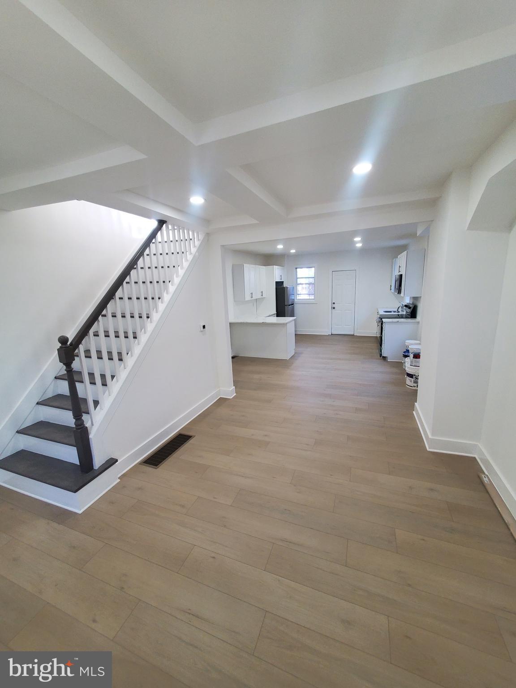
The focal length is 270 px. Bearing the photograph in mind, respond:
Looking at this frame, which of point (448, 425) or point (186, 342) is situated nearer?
point (448, 425)

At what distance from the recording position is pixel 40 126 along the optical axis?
146 centimetres

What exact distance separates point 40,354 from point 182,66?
9.21 ft

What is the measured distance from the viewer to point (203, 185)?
2.07 meters

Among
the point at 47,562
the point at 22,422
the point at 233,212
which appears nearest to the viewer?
the point at 47,562

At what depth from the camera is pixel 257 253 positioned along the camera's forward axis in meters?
7.66

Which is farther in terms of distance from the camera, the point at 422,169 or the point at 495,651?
the point at 422,169

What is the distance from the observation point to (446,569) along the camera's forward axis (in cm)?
159

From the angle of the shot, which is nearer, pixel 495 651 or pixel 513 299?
pixel 495 651

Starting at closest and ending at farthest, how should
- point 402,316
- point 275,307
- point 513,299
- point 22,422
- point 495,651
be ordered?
point 495,651
point 513,299
point 22,422
point 402,316
point 275,307

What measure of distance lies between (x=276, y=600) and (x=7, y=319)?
3.06 metres

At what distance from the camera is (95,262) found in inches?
129

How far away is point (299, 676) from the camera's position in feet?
3.88

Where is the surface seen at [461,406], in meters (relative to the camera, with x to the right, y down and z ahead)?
(1.92, 0.59, 2.57)

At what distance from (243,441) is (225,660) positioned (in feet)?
5.88

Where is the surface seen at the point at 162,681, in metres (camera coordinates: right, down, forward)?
(-0.42, 1.47, 1.19)

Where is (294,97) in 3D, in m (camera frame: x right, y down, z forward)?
(0.17, -1.14, 1.26)

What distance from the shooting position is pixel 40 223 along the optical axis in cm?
271

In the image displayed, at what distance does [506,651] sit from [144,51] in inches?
117

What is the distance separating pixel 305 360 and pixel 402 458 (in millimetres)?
3519

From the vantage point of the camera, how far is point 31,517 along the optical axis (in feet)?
6.86

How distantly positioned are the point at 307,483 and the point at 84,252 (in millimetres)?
3425

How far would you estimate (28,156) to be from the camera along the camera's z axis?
5.84ft
